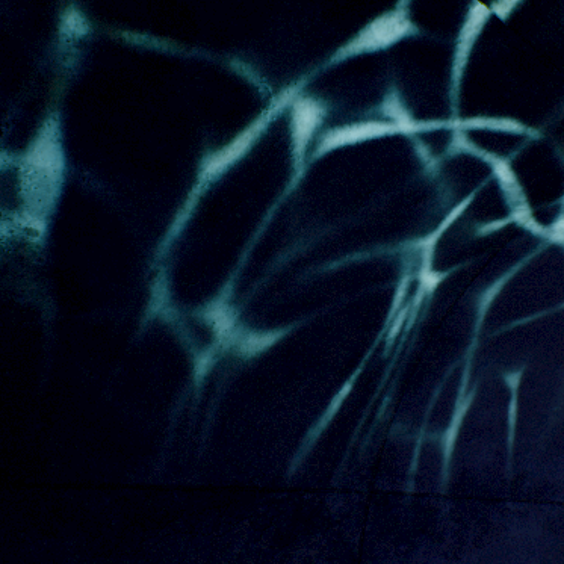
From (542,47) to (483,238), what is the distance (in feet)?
3.44

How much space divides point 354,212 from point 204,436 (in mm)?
1264

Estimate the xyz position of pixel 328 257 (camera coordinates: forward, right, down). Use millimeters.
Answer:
(2205, 227, -112)

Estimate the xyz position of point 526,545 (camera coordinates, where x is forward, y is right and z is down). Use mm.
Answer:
(2985, 1600, 1709)

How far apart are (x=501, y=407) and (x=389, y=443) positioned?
756 mm

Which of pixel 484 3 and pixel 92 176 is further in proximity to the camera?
pixel 92 176

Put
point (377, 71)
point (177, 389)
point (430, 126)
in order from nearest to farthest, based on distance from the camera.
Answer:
1. point (377, 71)
2. point (430, 126)
3. point (177, 389)

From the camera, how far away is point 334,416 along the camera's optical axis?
263 centimetres

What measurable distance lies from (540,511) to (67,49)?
11.6 feet

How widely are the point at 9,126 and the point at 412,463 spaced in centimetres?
259

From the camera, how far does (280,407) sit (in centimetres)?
248

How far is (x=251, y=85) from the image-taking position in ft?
5.36

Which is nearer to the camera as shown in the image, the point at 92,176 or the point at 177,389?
the point at 92,176

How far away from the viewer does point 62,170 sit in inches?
66.5

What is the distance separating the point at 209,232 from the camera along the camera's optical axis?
2000 mm

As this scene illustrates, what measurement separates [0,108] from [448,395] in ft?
8.30

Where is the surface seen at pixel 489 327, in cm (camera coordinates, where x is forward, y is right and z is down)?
(267, 121, 26)

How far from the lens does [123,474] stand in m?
2.23

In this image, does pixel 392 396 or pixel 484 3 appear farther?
pixel 392 396

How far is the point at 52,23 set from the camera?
4.63ft

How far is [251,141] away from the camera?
1791mm

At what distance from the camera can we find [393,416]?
2.79 metres

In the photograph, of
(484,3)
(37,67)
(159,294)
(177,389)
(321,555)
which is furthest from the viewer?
(321,555)
